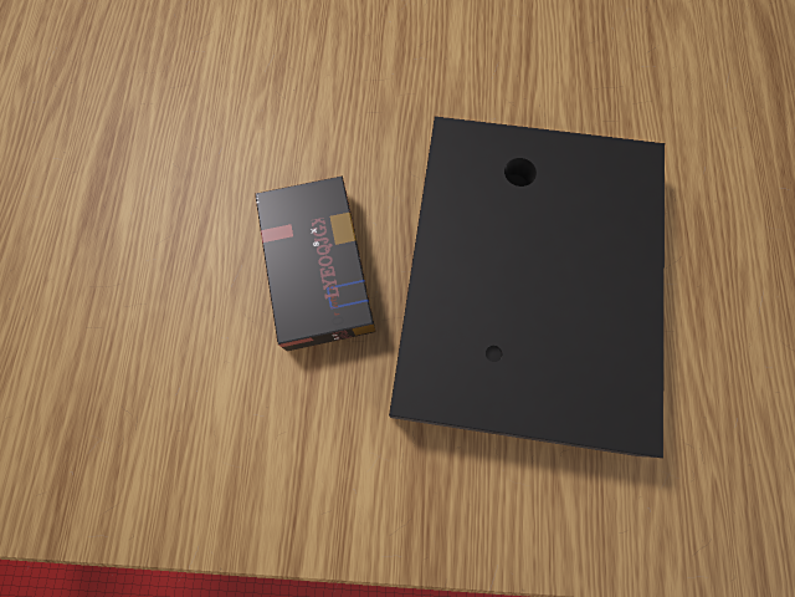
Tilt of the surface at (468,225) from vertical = 90°
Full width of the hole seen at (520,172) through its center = 2 cm
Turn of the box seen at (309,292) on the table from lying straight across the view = 78°
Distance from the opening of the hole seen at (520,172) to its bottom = 2 cm
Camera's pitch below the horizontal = 74°
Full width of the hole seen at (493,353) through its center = 1 cm
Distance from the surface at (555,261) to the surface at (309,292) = 14 cm
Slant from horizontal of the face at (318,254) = 0°
